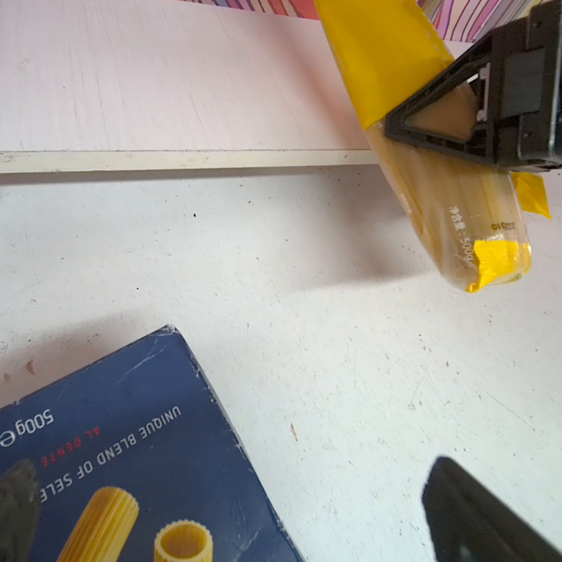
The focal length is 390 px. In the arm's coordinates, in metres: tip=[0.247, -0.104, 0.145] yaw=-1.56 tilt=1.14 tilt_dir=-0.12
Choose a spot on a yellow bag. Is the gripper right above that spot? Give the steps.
Yellow bag: at (380, 29)
Spot straight below the gripper: (178, 523)
Error right in the image ≈ 0.107 m
Error up in the image ≈ 0.261 m
Image right, in the arm's axes = (cos(yaw), sin(yaw)) = (cos(-1.56), sin(-1.56)) = (0.011, -1.000)
Image up, in the arm's axes = (-sin(yaw), cos(yaw)) = (1.000, 0.011)
Move = error right * image right + error up * image up = 0.107 * (0.011, -1.000) + 0.261 * (1.000, 0.011) = (0.262, -0.104) m
Target = tip + move = (0.247, -0.104) + (0.262, -0.104) = (0.509, -0.208) m
Distance to move = sqrt(0.262^2 + (-0.104)^2) = 0.282 m
Lined up (within 0.02 m)? 0.282 >= 0.02, so no
